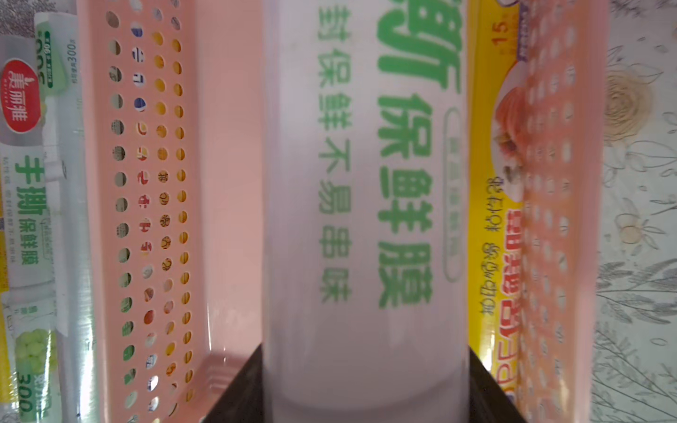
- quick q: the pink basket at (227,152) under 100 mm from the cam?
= no
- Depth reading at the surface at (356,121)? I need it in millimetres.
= 59
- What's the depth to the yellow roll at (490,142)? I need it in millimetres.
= 165
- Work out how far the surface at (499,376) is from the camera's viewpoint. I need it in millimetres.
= 182
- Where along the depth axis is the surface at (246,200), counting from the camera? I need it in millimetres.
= 252
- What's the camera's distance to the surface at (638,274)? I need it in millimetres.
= 182
